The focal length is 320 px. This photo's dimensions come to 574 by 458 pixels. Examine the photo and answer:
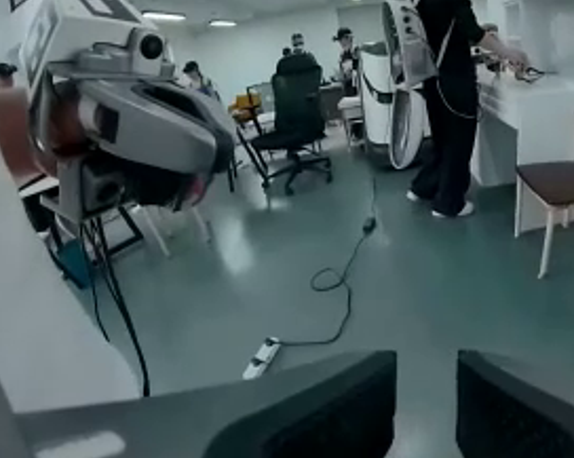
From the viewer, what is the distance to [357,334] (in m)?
1.330

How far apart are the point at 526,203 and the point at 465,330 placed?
79.9 centimetres

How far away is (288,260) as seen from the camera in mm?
1991

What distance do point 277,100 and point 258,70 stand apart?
2301 millimetres

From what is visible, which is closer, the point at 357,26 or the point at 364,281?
the point at 364,281

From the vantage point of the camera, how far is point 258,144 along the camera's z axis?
2869 millimetres

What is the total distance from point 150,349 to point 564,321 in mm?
1928

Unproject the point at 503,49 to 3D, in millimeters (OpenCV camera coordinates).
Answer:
(982, -906, 1167)

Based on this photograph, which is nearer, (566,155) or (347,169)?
(566,155)

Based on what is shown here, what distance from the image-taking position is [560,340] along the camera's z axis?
0.865 meters

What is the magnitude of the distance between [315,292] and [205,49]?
4882mm

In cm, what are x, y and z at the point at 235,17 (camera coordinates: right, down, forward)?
(-102.1, -317.1, 467.4)

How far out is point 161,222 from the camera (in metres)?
2.880

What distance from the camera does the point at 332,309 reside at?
1516 mm

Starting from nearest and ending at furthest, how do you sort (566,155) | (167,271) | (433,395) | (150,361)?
(433,395) → (566,155) → (150,361) → (167,271)

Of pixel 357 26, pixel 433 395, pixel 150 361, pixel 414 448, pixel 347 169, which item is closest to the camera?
pixel 414 448

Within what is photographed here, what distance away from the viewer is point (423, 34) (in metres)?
1.234

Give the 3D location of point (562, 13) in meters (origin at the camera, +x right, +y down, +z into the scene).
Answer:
(1.557, -1.385, 1.202)

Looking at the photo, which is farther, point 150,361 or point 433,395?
point 150,361

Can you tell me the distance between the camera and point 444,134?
1534mm

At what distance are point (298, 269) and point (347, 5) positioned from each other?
13.791 ft

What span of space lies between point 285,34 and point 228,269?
393.9 cm

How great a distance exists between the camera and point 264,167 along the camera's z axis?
10.281 ft
